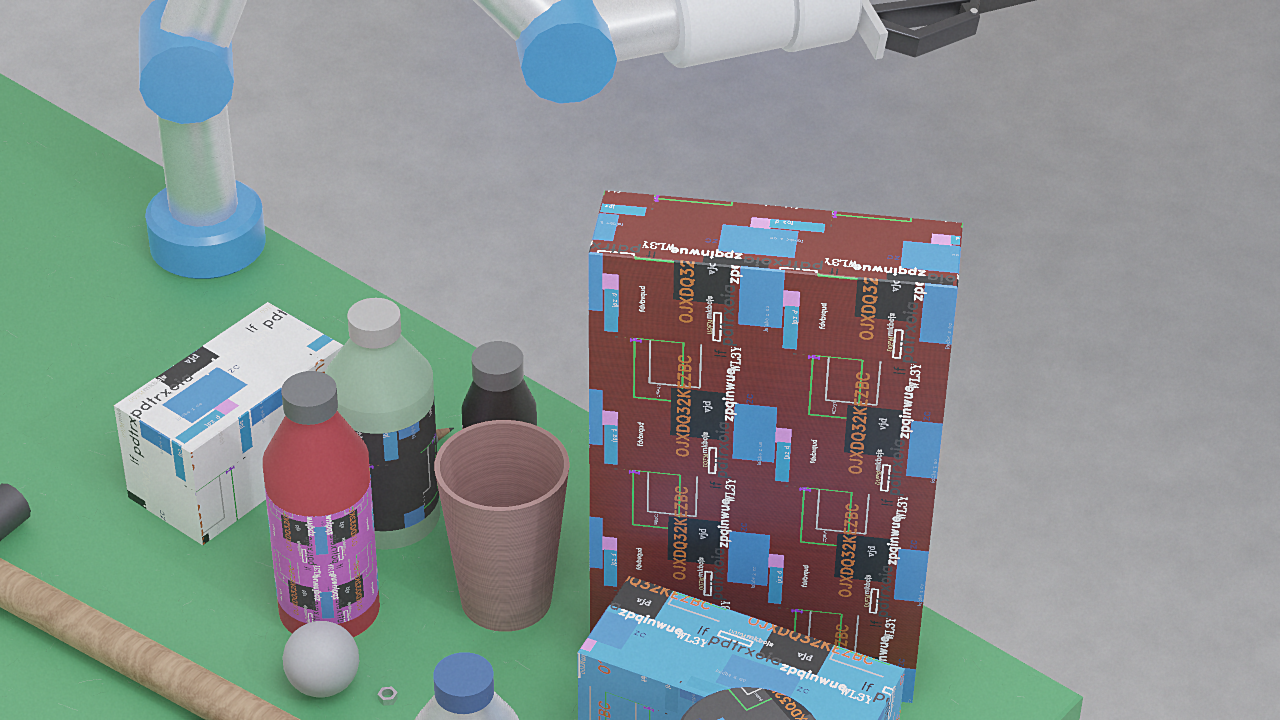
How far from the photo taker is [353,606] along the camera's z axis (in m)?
1.529

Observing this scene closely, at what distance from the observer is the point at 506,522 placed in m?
1.478

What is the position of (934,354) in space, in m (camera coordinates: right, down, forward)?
(0.148, -0.003, 1.343)

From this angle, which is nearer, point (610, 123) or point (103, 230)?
point (103, 230)

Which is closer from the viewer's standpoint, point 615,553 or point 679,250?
point 679,250

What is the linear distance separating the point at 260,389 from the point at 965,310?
57.02 inches

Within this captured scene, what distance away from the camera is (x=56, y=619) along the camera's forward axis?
1.523m

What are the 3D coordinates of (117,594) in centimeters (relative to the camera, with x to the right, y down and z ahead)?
(-30.7, 13.8, 156.9)

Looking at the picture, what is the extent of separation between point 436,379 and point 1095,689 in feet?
3.263

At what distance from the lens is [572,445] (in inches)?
65.84

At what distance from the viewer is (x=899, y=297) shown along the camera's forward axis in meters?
1.323

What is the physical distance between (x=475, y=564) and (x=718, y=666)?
7.09 inches

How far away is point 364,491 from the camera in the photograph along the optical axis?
1.488 m

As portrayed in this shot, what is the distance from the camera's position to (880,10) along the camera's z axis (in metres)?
1.699

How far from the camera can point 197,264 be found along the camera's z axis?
178.4cm

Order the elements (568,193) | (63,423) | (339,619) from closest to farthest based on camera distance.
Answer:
1. (339,619)
2. (63,423)
3. (568,193)

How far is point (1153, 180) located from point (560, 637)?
172.7cm

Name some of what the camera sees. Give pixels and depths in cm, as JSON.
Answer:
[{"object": "cup", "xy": [503, 539], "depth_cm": 148.9}, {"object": "box", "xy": [215, 421], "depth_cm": 157.2}]
